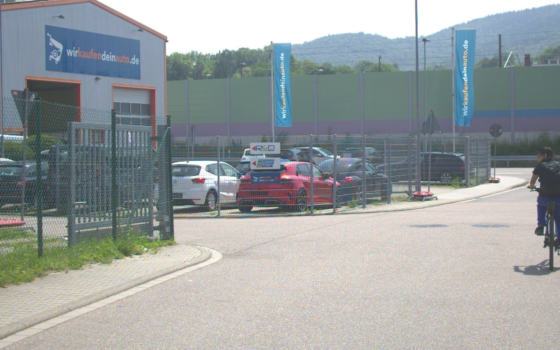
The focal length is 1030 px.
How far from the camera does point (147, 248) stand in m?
14.9

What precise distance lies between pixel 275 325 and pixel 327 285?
2742 mm

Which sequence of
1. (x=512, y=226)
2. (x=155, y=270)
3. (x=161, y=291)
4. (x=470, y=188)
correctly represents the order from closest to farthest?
(x=161, y=291), (x=155, y=270), (x=512, y=226), (x=470, y=188)

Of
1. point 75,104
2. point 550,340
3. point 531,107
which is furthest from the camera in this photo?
point 531,107

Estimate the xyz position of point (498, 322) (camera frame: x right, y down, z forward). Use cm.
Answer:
(200, 134, 947)

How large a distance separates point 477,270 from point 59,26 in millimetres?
37136

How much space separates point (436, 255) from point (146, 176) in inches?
195

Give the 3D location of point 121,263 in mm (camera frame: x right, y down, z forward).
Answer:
(-2067, 1145, 13491)

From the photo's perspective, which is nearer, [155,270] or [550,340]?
[550,340]

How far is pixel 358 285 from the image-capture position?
11783 millimetres

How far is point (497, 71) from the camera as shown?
73526 mm

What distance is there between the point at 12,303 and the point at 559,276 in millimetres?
6805

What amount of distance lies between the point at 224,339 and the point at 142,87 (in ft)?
153

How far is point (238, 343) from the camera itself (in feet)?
26.9

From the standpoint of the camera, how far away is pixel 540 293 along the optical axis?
11.5 meters

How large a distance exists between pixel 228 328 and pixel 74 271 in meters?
4.00

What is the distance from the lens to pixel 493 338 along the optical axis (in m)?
8.63

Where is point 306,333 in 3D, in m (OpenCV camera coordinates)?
(0.22, 1.33, 8.75)

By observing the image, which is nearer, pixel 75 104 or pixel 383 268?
pixel 383 268

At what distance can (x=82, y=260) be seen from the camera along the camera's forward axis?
13.0 metres

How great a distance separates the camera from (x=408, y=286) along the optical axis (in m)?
11.7

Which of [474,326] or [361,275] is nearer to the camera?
[474,326]

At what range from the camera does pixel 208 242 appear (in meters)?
18.0
